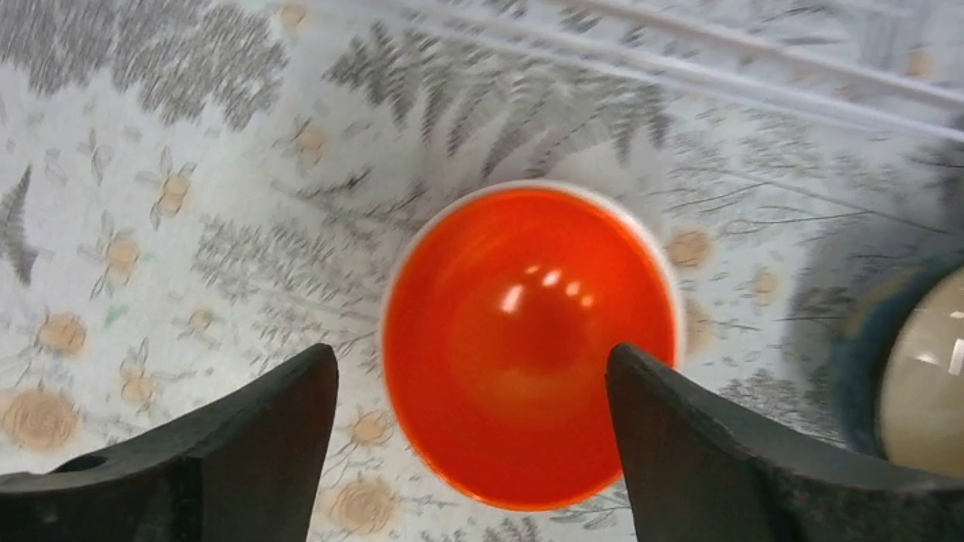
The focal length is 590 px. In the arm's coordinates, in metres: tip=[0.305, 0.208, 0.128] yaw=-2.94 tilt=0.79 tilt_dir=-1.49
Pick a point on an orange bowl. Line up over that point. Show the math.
Orange bowl: pixel (534, 283)
Going straight down, the gripper lands at: (447, 311)
Error right in the image ≈ 0.037 m
Error up in the image ≈ 0.010 m
Image right, in the arm's axes = (cos(yaw), sin(yaw)) = (cos(-2.94), sin(-2.94)) = (-0.980, -0.200)
Image up, in the arm's axes = (-sin(yaw), cos(yaw)) = (0.200, -0.980)
Move = error right · image right + error up · image up = 0.037 · (-0.980, -0.200) + 0.010 · (0.200, -0.980) = (-0.034, -0.017) m
Goal = tip + move = (0.305, 0.208) + (-0.034, -0.017) = (0.271, 0.191) m
Length of the move = √((-0.034)² + (-0.017)²) = 0.038 m
Lined up before moving (within 0.02 m)? 0.038 ≥ 0.02, so no
